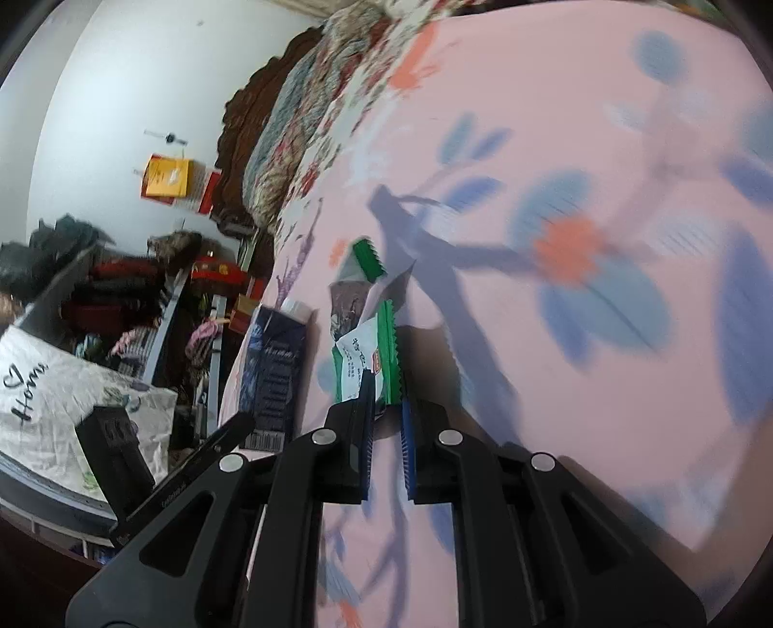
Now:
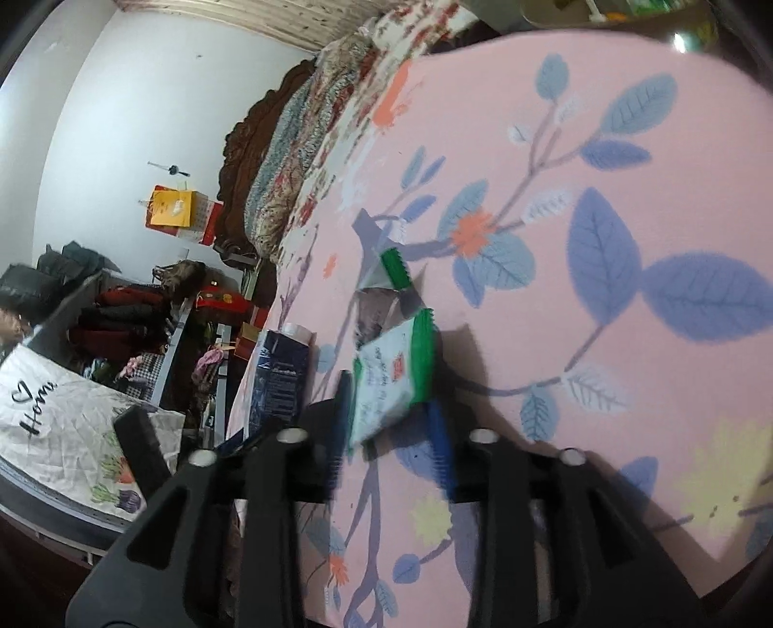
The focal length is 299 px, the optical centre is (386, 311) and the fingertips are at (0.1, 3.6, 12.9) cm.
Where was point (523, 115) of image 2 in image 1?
[626, 92]
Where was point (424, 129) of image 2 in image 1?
[468, 93]
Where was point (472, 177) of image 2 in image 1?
[558, 162]
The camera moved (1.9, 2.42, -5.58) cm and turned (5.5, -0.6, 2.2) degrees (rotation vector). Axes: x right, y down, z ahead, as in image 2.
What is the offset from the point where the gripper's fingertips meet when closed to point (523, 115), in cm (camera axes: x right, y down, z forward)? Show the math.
Same point in image 1: (626, 92)
Lens distortion: too large to triangulate
Estimated depth ≈ 12.6 cm
Right of the camera ≈ 7.6 cm
Down from the camera ≈ -10.9 cm
From the fingertips = (right, down, depth) − fingertips = (7.6, -10.9, 12.6) − (0.1, 3.6, 12.9) = (7.5, -14.5, -0.3) cm
Between the fingers? no
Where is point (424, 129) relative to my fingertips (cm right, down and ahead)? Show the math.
Same point in image 1: (468, 93)
Lens distortion: too large to triangulate
Estimated depth ≈ 22.6 cm
Right of the camera ≈ 3.4 cm
Down from the camera ≈ -16.0 cm
From the fingertips = (right, down, depth) − fingertips = (3.4, -16.0, 22.6) − (0.1, 3.6, 12.9) = (3.3, -19.6, 9.7) cm
Between the fingers? no
